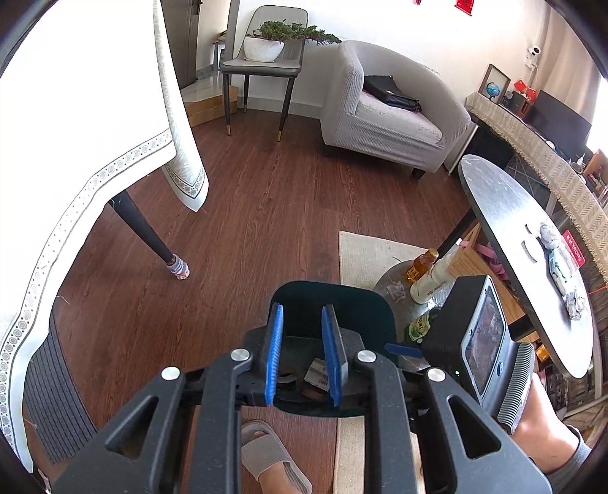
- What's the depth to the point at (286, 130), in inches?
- It's roughly 50.7 in from the lens.
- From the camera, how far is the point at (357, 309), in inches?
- About 17.7 in.
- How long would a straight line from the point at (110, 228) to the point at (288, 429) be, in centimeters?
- About 92.3 cm, straight-line.
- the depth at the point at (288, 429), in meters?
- About 0.456 m from the camera.
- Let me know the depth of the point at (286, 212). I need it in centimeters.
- That's 87.5 cm.
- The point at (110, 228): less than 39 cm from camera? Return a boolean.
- false
